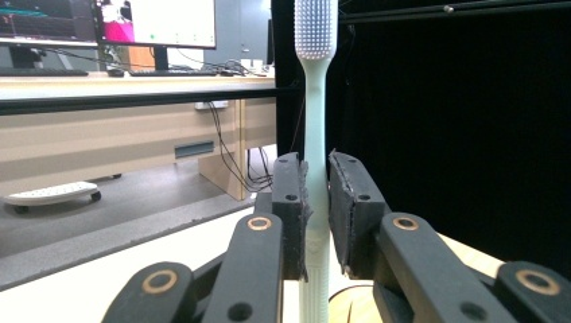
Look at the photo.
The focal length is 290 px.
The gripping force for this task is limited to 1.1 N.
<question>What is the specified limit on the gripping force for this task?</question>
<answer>1.1 N</answer>
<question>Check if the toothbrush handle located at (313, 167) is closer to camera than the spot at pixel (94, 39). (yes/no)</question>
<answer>yes</answer>
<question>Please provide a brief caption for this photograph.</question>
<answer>Robotic gripper holding a toothbrush upright</answer>
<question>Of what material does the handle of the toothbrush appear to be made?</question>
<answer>It appears to be made of plastic.</answer>
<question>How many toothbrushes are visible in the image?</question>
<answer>There is one toothbrush visible.</answer>
